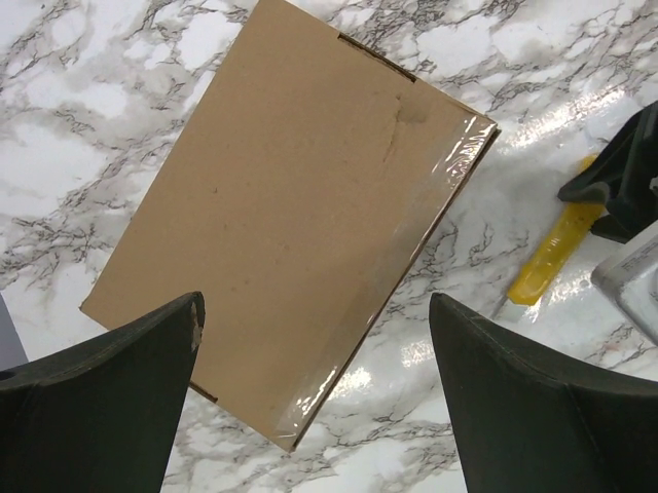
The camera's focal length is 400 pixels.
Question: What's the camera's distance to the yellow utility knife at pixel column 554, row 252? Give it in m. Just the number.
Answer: 0.306

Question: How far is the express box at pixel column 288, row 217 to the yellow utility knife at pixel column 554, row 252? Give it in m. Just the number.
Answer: 0.204

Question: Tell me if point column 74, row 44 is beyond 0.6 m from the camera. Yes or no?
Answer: no

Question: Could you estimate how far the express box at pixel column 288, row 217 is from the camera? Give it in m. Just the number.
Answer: 0.272

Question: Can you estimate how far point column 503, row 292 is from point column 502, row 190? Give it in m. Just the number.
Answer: 0.081

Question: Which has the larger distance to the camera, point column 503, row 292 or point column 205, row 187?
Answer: point column 503, row 292

